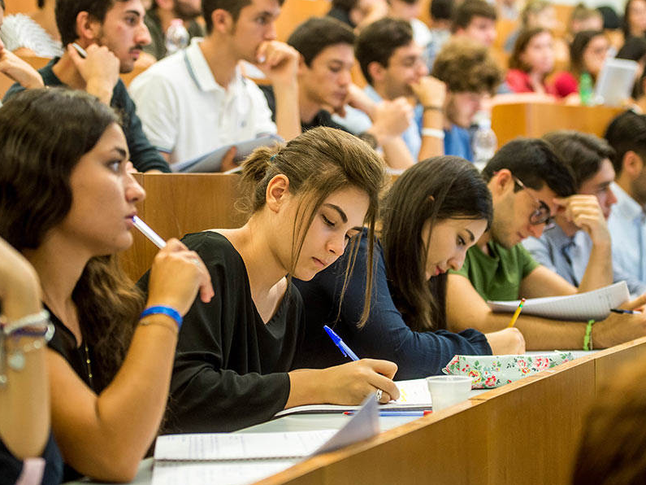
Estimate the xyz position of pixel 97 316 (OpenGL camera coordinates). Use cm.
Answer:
(-35, -11, -136)

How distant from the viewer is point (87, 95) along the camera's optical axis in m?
1.30

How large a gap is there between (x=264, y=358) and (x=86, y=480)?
0.62m

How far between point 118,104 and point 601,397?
2.09 meters

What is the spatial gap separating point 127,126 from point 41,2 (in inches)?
40.6

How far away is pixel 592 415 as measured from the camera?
830 millimetres

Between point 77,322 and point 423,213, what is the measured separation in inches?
41.5

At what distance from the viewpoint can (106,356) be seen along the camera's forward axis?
136 cm

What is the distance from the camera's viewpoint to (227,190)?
216cm

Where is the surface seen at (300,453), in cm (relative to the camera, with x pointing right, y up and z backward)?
(-3, -29, -123)

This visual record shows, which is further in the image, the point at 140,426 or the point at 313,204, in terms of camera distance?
the point at 313,204

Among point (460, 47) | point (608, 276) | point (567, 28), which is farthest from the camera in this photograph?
point (567, 28)

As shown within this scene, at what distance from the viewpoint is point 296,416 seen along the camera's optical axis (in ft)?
5.10

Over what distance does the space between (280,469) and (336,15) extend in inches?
175

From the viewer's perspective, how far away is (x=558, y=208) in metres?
2.88

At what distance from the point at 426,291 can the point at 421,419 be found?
0.95m

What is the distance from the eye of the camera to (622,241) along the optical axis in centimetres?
363

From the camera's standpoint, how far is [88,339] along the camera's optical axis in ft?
4.44

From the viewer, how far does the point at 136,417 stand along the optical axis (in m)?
1.15

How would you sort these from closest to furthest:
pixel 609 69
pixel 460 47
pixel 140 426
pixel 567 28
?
pixel 140 426, pixel 460 47, pixel 609 69, pixel 567 28

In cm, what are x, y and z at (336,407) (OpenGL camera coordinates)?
(2, -29, -158)

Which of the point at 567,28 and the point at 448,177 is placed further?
the point at 567,28

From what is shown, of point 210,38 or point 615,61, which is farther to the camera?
point 615,61
